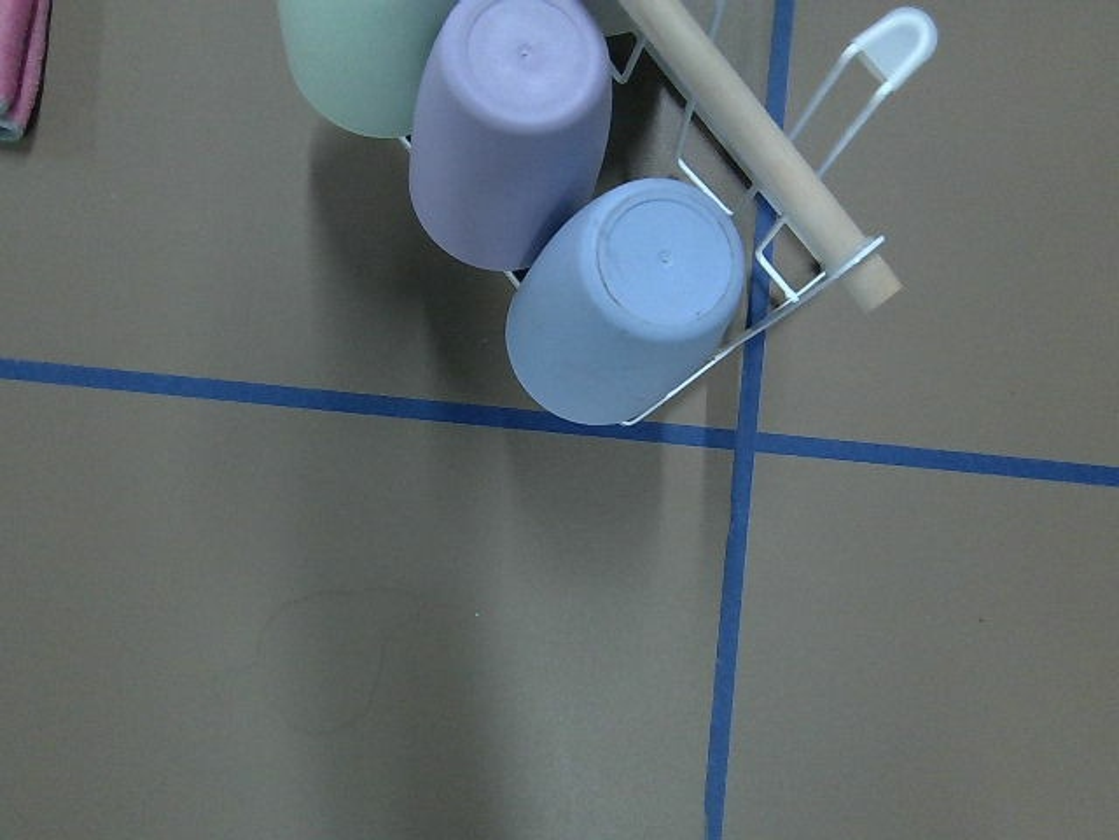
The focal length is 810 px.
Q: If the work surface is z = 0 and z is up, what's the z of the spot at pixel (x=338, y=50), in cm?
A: 11.8
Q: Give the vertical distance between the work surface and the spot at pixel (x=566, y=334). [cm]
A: 13.2
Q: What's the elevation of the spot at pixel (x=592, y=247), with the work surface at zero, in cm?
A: 15.4
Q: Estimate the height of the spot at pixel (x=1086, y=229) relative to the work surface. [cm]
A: 0.0
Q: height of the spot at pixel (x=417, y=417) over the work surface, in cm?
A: 0.0
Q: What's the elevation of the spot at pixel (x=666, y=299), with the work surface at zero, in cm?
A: 15.6
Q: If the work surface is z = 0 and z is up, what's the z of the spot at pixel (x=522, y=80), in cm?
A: 15.7
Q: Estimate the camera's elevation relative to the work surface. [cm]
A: 40.0
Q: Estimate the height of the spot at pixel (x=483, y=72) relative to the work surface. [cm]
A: 15.8
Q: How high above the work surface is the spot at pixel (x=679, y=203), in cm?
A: 15.5
